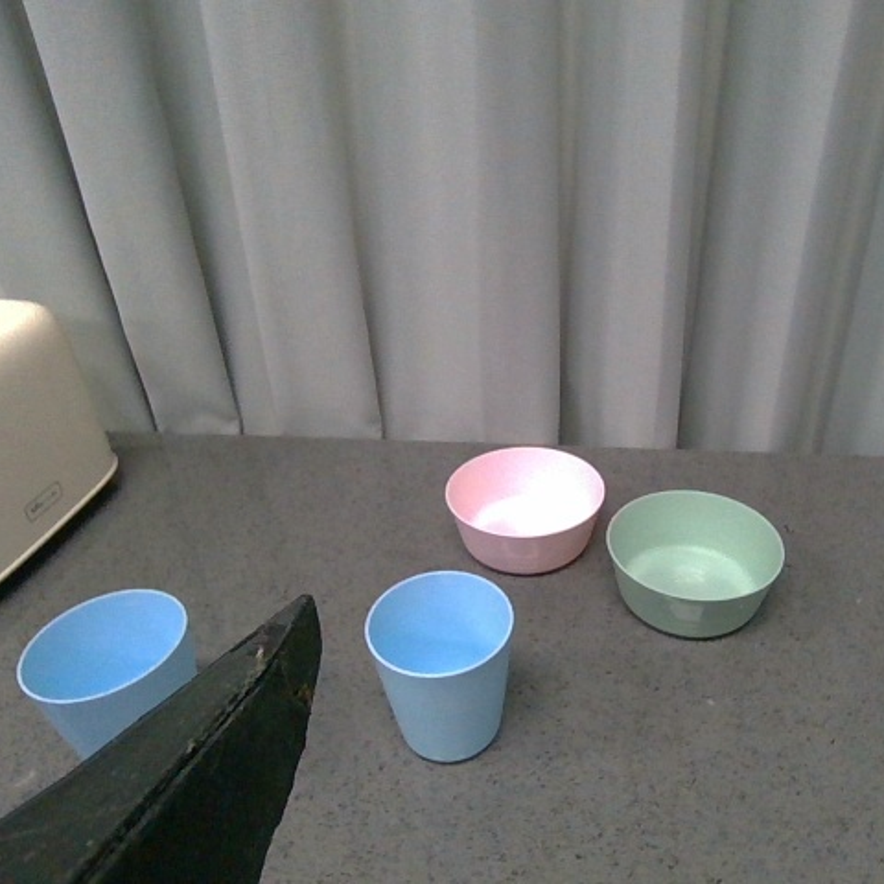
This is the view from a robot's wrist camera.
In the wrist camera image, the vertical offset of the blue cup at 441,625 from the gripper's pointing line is 0.231 m down.
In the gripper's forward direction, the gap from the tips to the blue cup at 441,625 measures 0.242 m.
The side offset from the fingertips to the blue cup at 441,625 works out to 0.070 m left.
